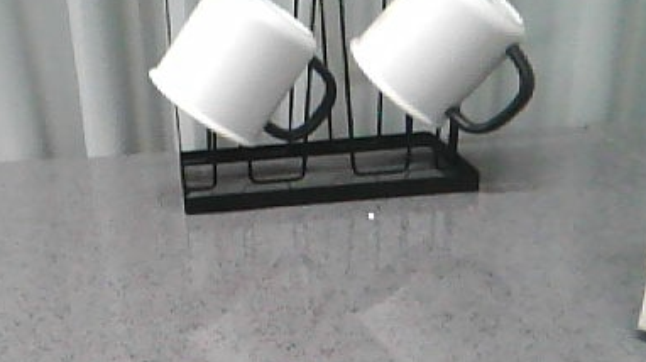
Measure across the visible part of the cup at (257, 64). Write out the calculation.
Physical size: about 9.0 cm
Endpoints: (213, 129), (292, 15)
Size in the image = sqrt((292 - 213)^2 + (129 - 15)^2) = 139 px
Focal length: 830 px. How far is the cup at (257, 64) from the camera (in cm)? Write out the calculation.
Distance = focal length * physical size / size in the image = 830 * 9.0 / 139 = 53.7 cm
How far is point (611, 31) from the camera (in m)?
0.75
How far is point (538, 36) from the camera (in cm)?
77.2
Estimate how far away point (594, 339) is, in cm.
41.8
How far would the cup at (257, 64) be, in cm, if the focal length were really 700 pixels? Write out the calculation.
Distance = focal length * physical size / size in the image = 700 * 9.0 / 139 = 45.3 cm
